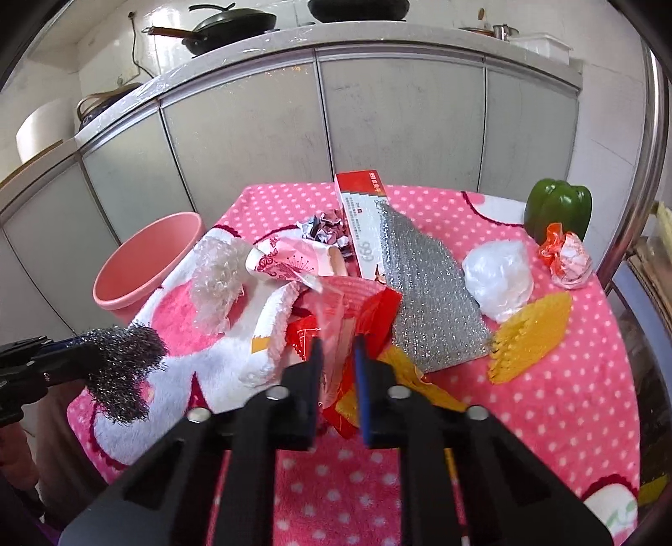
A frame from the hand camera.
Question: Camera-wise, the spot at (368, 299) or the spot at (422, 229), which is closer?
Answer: the spot at (368, 299)

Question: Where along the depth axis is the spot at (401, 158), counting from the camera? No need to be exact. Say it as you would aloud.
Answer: fifty-six centimetres

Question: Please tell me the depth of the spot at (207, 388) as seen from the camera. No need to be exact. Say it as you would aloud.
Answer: sixteen centimetres

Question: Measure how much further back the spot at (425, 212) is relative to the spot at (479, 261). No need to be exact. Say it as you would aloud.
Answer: thirteen centimetres

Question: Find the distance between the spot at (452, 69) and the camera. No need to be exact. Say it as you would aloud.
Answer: thirty-nine centimetres

